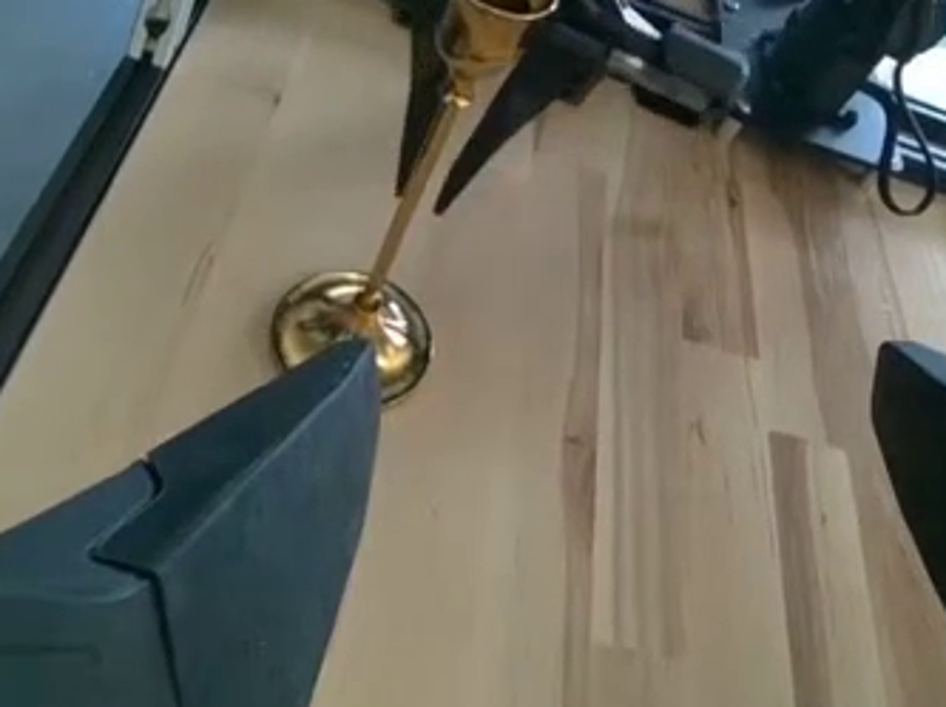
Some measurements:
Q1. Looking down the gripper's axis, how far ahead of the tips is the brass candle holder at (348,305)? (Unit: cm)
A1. About 25.9 cm along the axis.

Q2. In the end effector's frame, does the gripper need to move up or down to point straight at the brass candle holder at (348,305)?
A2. Shift down.

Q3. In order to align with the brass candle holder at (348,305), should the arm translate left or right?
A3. The answer is left.

